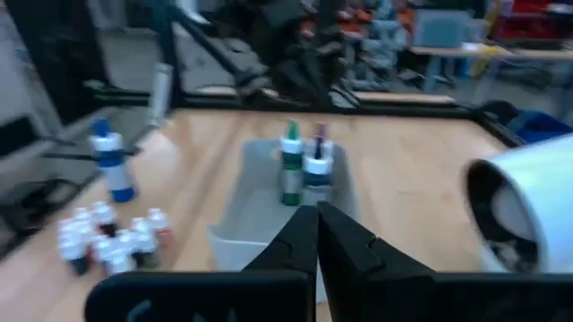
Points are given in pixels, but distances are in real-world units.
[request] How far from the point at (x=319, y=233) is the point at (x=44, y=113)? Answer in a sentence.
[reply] The estimated distance from the point at (x=319, y=233) to the point at (x=44, y=113) is 291.3 cm.
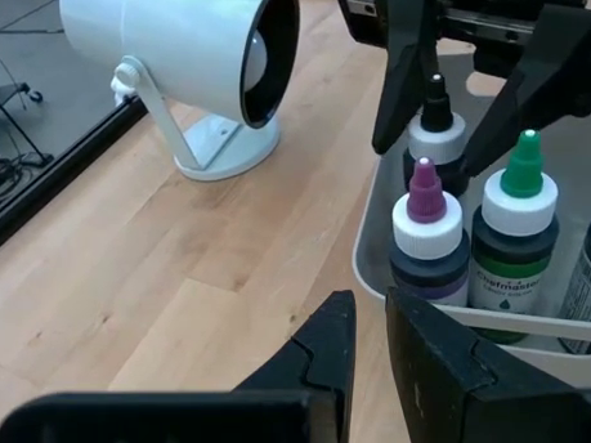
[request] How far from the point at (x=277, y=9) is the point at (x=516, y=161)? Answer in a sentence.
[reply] The estimated distance from the point at (x=277, y=9) to the point at (x=516, y=161) is 25.0 cm.
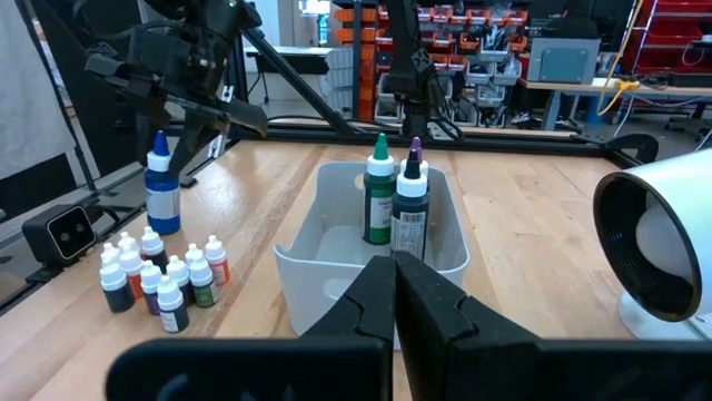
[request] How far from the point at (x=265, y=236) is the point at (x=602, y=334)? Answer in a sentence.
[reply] The estimated distance from the point at (x=265, y=236) to the point at (x=602, y=334) is 34.0 cm.
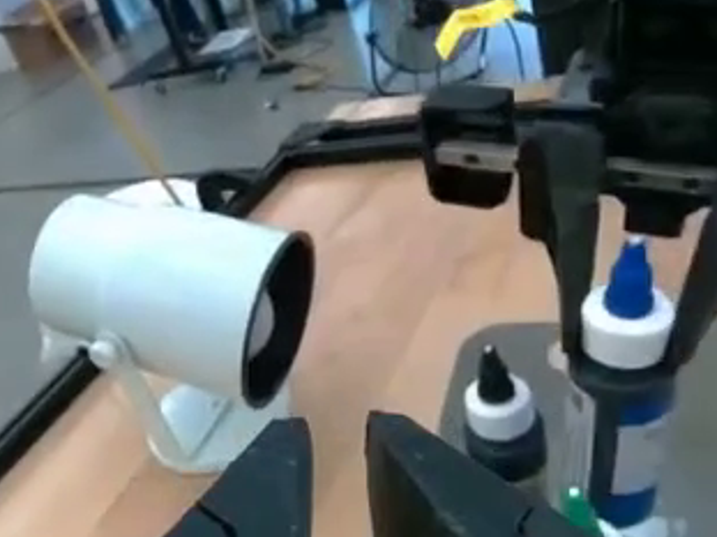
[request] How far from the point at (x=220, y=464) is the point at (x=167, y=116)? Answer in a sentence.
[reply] The estimated distance from the point at (x=220, y=464) to the point at (x=167, y=116) is 385.0 cm.
